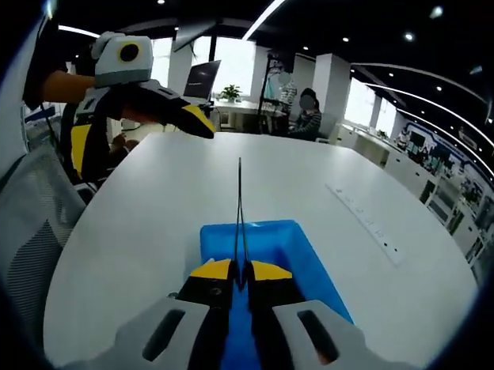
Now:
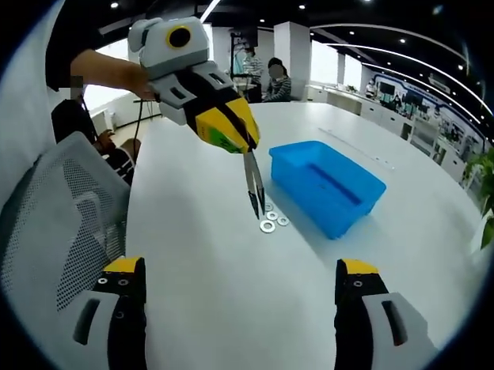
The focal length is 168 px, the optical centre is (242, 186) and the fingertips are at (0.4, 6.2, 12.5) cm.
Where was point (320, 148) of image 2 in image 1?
[291, 232]
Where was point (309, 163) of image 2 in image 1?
[276, 247]
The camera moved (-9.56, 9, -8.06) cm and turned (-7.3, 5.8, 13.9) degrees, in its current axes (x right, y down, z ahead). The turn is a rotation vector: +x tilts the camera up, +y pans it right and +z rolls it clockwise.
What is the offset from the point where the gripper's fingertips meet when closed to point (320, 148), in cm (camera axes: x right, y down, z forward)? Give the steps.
Same point in image 1: (291, 232)
Lens distortion: too large to triangulate
Estimated depth ≈ 29.3 cm
Right of the camera ≈ 15.1 cm
Down from the camera ≈ -7.3 cm
From the fingertips = (right, down, depth) − fingertips = (15.1, -7.3, 29.3) − (0.4, 6.2, 12.5) = (14.7, -13.5, 16.8) cm
Would closing now pinch that exact spot? no
